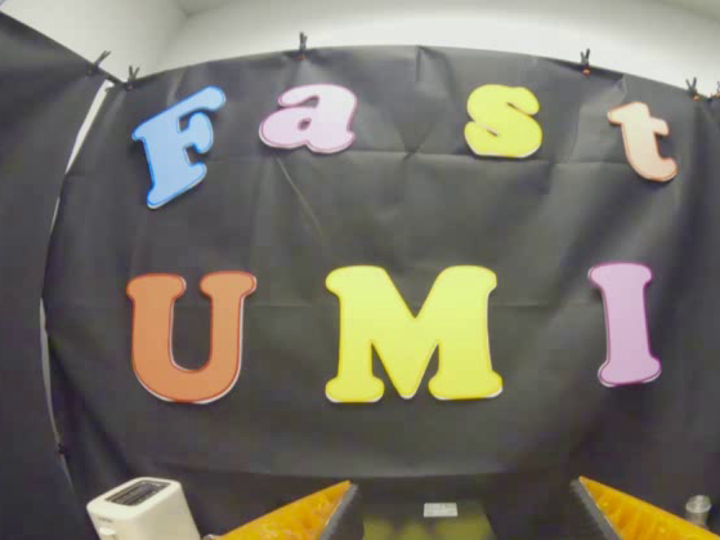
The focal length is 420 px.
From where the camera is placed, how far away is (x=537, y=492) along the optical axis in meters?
0.657

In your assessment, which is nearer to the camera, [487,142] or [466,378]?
[466,378]

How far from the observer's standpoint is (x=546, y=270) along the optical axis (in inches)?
31.49

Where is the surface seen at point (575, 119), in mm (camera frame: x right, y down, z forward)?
(524, -479, 918)

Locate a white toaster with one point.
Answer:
(142, 516)

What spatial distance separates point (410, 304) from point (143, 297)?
0.608m

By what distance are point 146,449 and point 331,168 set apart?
2.712 feet

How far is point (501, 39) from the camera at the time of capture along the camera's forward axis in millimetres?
1055

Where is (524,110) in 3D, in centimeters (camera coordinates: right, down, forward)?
(38.5, -48.4, 92.9)

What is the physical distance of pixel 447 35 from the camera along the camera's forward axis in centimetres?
107.1

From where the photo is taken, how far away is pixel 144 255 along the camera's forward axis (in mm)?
888

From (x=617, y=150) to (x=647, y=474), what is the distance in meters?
0.917

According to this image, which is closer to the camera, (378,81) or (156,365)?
(156,365)

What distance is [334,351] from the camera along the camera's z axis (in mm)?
797

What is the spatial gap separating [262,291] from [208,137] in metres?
0.500

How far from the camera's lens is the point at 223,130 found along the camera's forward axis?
0.970 metres

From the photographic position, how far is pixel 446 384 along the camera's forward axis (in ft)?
2.479
